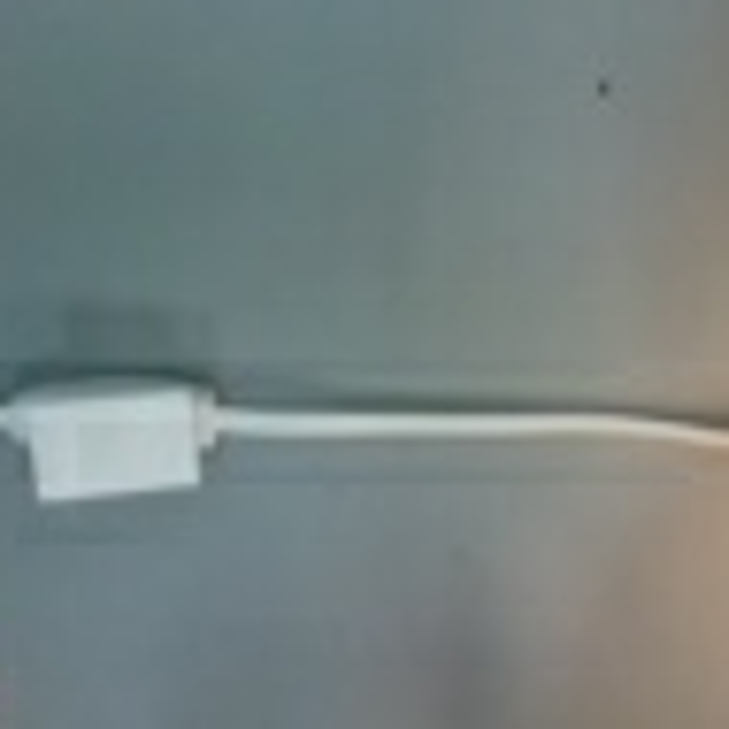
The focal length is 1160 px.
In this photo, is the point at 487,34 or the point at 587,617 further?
the point at 587,617

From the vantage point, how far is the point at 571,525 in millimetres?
358

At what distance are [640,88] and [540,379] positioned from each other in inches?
3.40

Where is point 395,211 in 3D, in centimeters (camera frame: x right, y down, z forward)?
(0.9, -4.3, 32.3)

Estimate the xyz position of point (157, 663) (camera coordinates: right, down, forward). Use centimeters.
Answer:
(-6.7, 9.7, 38.0)

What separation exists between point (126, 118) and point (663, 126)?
145mm

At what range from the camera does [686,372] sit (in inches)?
13.29

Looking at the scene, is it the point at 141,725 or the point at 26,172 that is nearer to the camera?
the point at 26,172

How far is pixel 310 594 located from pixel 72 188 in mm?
145

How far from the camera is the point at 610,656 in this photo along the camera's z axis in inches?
14.72

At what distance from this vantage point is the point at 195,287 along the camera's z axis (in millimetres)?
333

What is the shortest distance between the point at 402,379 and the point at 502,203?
59 mm

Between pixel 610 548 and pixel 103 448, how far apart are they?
0.157 m

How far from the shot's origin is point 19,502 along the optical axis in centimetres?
36.0

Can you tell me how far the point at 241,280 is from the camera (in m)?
0.332

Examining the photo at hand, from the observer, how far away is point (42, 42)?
1.022 feet

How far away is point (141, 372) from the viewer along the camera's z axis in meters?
0.342

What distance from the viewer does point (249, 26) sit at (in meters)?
0.308

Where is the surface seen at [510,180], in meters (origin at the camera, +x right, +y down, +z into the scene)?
(0.040, -0.051, 0.319)

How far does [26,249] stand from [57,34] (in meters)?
0.060
